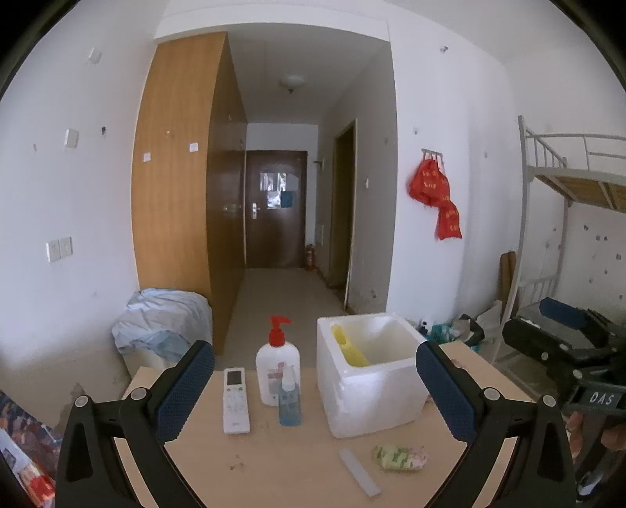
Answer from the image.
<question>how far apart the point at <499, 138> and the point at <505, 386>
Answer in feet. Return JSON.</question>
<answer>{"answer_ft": 7.7}</answer>
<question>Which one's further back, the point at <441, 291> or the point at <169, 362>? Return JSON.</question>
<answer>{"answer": "point at <441, 291>"}</answer>
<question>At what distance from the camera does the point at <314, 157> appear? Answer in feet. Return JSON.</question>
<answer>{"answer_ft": 12.3}</answer>
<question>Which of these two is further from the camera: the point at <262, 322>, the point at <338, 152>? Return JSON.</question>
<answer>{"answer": "point at <338, 152>"}</answer>
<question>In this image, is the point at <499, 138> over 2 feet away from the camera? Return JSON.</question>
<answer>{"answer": true}</answer>
